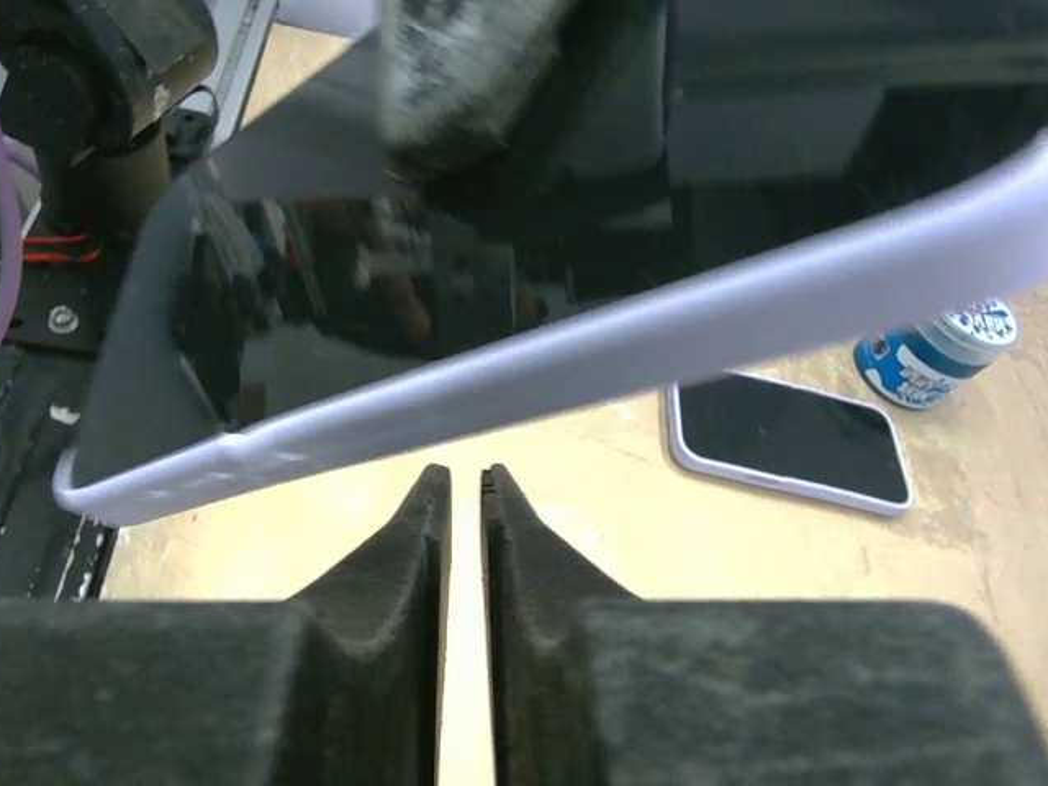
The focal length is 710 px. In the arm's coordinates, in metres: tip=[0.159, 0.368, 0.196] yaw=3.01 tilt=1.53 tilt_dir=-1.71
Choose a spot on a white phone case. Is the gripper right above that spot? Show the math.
White phone case: pixel (693, 462)
Going straight down, the gripper lands at: (369, 697)
Error right in the picture ~ 0.166 m
Error up in the picture ~ 0.132 m
Picture right, in the arm's axes = (cos(yaw), sin(yaw)) = (cos(3.01), sin(3.01)) = (-0.991, 0.131)
Picture up, in the arm's axes = (-sin(yaw), cos(yaw)) = (-0.131, -0.991)
Move = error right * picture right + error up * picture up = 0.166 * (-0.991, 0.131) + 0.132 * (-0.131, -0.991) = (-0.182, -0.109) m
Goal = tip + move = (0.159, 0.368) + (-0.182, -0.109) = (-0.023, 0.259) m
Distance to move = sqrt((-0.182)**2 + (-0.109)**2) = 0.212 m
Lined up (within 0.02 m)? 0.212 >= 0.02, so no
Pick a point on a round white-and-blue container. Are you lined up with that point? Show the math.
Round white-and-blue container: pixel (921, 361)
Going straight down, the gripper lands at: (369, 697)
Error right in the picture ~ 0.322 m
Error up in the picture ~ 0.209 m
Picture right, in the arm's axes = (cos(yaw), sin(yaw)) = (cos(3.01), sin(3.01)) = (-0.991, 0.131)
Picture up, in the arm's axes = (-sin(yaw), cos(yaw)) = (-0.131, -0.991)
Move = error right * picture right + error up * picture up = 0.322 * (-0.991, 0.131) + 0.209 * (-0.131, -0.991) = (-0.346, -0.165) m
Goal = tip + move = (0.159, 0.368) + (-0.346, -0.165) = (-0.187, 0.203) m
Distance to move = sqrt((-0.346)**2 + (-0.165)**2) = 0.383 m
Lined up (within 0.02 m)? 0.383 >= 0.02, so no
